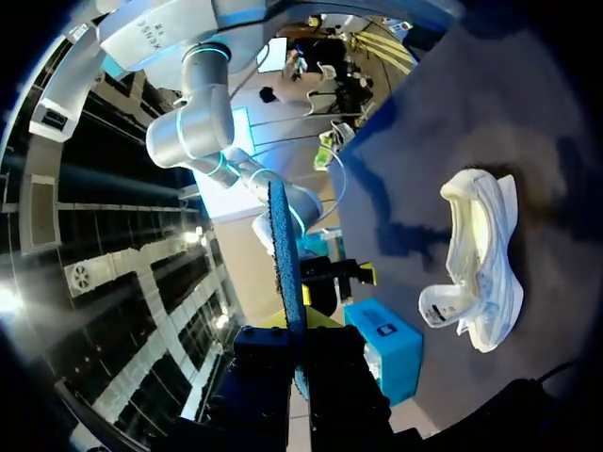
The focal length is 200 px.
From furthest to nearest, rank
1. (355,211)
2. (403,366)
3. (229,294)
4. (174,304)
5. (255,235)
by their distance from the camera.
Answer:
(229,294) → (174,304) → (255,235) → (355,211) → (403,366)

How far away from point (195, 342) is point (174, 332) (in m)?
0.93

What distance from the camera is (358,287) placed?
953 mm

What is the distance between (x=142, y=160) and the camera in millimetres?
3714

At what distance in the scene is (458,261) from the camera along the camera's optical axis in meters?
0.21

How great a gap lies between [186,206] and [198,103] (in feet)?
20.85

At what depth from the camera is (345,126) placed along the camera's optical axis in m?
1.45

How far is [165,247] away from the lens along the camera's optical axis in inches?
172.21

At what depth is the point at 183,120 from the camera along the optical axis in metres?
0.29

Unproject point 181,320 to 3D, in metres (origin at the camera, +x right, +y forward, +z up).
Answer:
(-3.122, 4.189, -2.371)

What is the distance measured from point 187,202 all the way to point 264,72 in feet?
16.34

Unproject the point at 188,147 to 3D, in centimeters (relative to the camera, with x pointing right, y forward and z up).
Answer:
(-21.3, 31.6, 16.0)

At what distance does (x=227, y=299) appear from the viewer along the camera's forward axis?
6249 millimetres

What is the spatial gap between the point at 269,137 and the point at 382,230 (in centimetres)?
184.8

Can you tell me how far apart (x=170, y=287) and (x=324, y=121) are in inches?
196.48

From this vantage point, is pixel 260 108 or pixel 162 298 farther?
pixel 162 298

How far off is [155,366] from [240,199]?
4.16 metres

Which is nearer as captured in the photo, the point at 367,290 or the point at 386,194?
the point at 386,194

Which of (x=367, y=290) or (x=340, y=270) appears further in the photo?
(x=367, y=290)

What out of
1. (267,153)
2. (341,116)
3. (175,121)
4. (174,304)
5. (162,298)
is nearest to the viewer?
(175,121)

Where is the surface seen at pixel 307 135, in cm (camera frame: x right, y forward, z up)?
(8.8, 207.6, 108.4)

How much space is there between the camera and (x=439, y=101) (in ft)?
0.77

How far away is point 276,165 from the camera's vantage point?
84.50 inches
